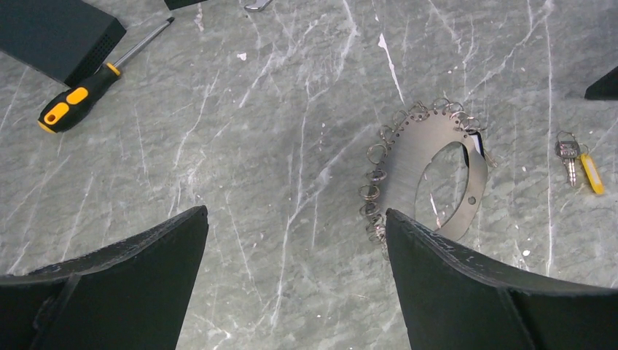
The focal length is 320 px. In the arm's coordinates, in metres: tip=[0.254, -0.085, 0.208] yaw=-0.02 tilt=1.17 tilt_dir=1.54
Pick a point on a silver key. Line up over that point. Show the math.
Silver key: at (567, 147)
Going straight down, the gripper lands at: (297, 243)
Gap right in the picture ≈ 0.314 m
Gap up in the picture ≈ 0.113 m
Picture right, in the arm's axes = (cos(yaw), sin(yaw)) = (cos(-0.02), sin(-0.02)) = (1.000, -0.020)
Picture up, in the arm's axes = (-sin(yaw), cos(yaw)) = (0.020, 1.000)
Move = gap right × picture right + gap up × picture up = 0.314 × (1.000, -0.020) + 0.113 × (0.020, 1.000) = (0.316, 0.107) m
Goal = tip + move = (0.254, -0.085) + (0.316, 0.107) = (0.570, 0.022) m
Length of the move = √(0.316² + 0.107²) = 0.334 m
Lined up before the move (within 0.02 m)? 0.334 ≥ 0.02, so no
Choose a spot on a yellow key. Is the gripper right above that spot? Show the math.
Yellow key: at (587, 160)
Going straight down, the gripper lands at: (297, 243)
Gap right in the picture ≈ 0.331 m
Gap up in the picture ≈ 0.098 m
Picture right, in the arm's axes = (cos(yaw), sin(yaw)) = (cos(-0.02), sin(-0.02)) = (1.000, -0.020)
Picture up, in the arm's axes = (-sin(yaw), cos(yaw)) = (0.020, 1.000)
Move = gap right × picture right + gap up × picture up = 0.331 × (1.000, -0.020) + 0.098 × (0.020, 1.000) = (0.333, 0.091) m
Goal = tip + move = (0.254, -0.085) + (0.333, 0.091) = (0.587, 0.006) m
Length of the move = √(0.333² + 0.091²) = 0.345 m
Lined up (within 0.02 m)? 0.345 ≥ 0.02, so no
